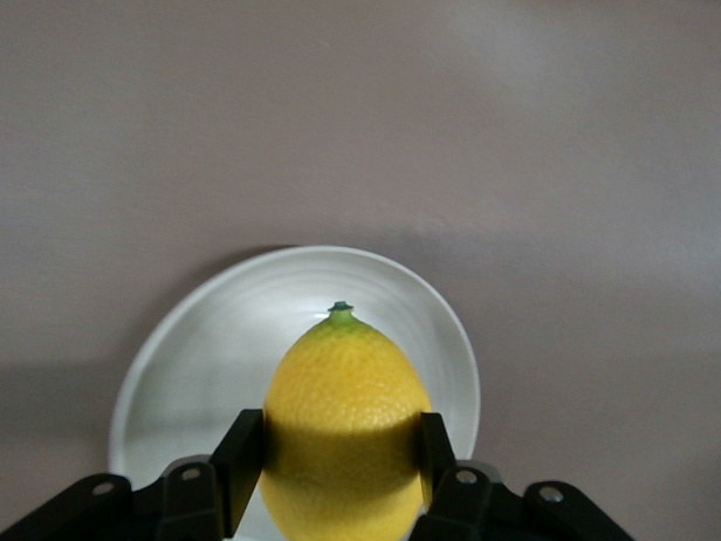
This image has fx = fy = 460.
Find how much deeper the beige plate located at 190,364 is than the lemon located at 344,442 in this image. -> 9.6 cm
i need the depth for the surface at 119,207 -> 22.0 cm
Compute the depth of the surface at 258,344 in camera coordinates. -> 24.4 cm
